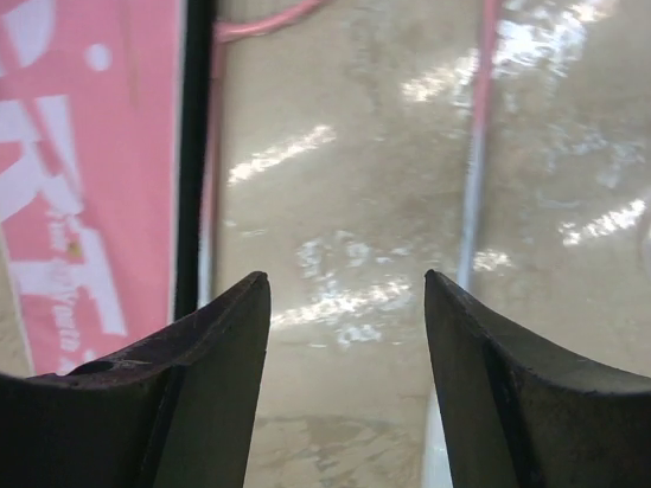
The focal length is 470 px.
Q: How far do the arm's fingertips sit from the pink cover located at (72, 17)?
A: 9.8 inches
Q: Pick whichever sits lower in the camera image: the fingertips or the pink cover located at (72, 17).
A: the fingertips
